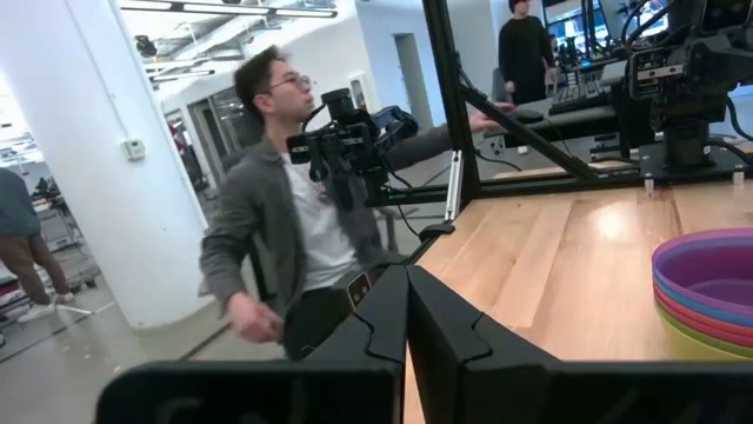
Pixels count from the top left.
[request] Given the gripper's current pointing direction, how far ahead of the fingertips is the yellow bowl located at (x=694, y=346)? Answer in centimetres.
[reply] Approximately 10.9 centimetres.
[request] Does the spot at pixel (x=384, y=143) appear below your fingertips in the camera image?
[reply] No.
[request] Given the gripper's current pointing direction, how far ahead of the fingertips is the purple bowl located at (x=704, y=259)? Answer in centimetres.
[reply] Approximately 17.3 centimetres.
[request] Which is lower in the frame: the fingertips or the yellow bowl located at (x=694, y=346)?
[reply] In the frame, the yellow bowl located at (x=694, y=346) appears lower than the fingertips.
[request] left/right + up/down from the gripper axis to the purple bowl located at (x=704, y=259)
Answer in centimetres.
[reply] To center the purple bowl located at (x=704, y=259) on the tool axis, the gripper moves 25.1 centimetres to the right and 8.2 centimetres down.
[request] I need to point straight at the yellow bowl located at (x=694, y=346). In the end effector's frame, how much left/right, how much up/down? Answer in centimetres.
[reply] It's 20.3 centimetres to the right and 11.4 centimetres down.
